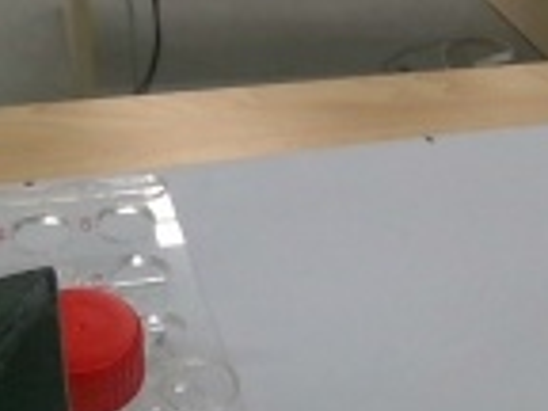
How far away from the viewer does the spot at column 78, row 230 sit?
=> It's roughly 24.2 cm from the lens.
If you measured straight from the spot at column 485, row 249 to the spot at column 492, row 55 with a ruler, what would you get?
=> About 177.1 cm, straight-line.
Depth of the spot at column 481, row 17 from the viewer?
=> The spot at column 481, row 17 sits about 221.7 cm away.
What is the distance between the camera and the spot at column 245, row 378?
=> 29.0 cm or so.
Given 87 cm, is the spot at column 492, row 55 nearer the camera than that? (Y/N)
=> N
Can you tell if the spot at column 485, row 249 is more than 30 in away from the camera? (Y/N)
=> N
